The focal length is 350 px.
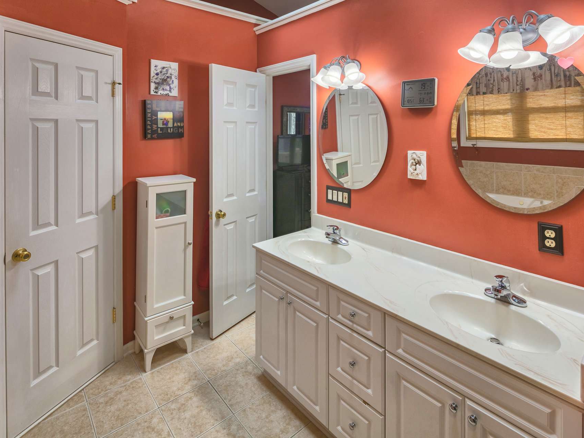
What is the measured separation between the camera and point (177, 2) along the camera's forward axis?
2358 mm

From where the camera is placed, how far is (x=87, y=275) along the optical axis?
2041 mm

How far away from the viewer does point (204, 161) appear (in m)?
2.67

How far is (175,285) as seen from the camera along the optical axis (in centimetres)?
232

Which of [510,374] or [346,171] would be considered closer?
[510,374]

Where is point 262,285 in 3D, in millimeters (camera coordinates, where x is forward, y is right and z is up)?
(2035, -171, -386)

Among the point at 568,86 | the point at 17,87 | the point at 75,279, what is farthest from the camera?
the point at 75,279

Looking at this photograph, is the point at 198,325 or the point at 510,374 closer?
the point at 510,374

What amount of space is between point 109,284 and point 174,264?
41cm

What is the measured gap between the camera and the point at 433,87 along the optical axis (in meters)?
1.72

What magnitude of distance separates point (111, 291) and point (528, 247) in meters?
2.28

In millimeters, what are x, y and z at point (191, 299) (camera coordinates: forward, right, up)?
(2462, -713, -574)

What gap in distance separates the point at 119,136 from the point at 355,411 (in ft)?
6.53

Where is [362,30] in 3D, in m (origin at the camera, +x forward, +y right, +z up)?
(2.04, 0.41, 1.09)

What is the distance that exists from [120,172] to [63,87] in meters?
0.55

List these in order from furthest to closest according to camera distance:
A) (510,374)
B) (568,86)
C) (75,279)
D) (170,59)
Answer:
1. (170,59)
2. (75,279)
3. (568,86)
4. (510,374)

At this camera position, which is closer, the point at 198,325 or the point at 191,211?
the point at 191,211

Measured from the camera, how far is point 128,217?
7.52 feet

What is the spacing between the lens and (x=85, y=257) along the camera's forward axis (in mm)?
2022

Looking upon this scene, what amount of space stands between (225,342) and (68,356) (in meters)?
1.00

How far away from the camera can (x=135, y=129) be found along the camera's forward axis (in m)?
2.27

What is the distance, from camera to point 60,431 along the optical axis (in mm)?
1764

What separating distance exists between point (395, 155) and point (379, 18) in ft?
2.48
